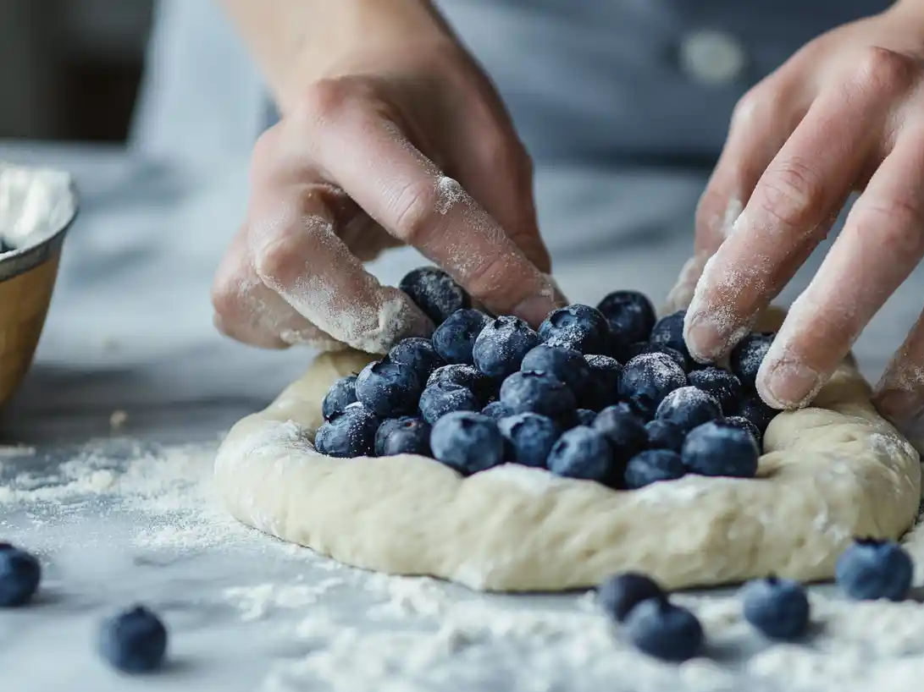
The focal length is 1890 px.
Query: What is the distance between the camera and the raw dough at pixel [574, 519]? Roughly is fine.
Result: 39 cm
Query: How long is the raw dough at pixel [574, 519], as best you can tell? Roughly is fine.
Result: 14 cm
Query: With the gripper opened to 3 cm, will the blueberry on countertop at pixel [874, 571] fit between the fingers? Yes or no?
Result: Yes
Query: What's the overall length of the pile of blueberries at pixel [551, 393]? Roughly is fine.
Result: 10 cm
